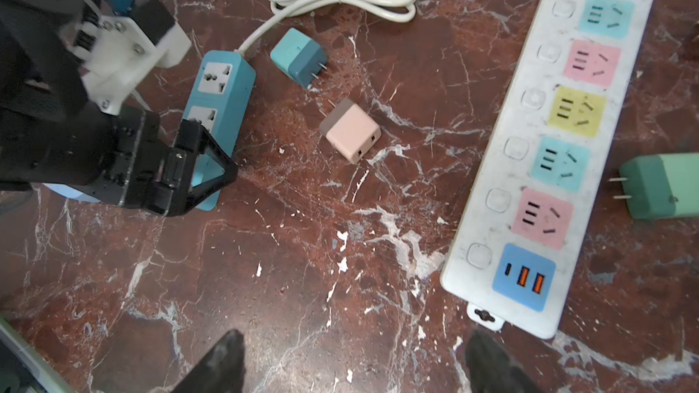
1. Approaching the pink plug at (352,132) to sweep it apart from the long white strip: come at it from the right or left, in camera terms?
right
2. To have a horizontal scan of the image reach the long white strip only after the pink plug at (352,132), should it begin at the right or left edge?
left
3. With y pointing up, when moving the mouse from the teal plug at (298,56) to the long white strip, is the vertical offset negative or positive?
negative
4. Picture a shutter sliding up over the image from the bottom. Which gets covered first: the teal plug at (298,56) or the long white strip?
the long white strip
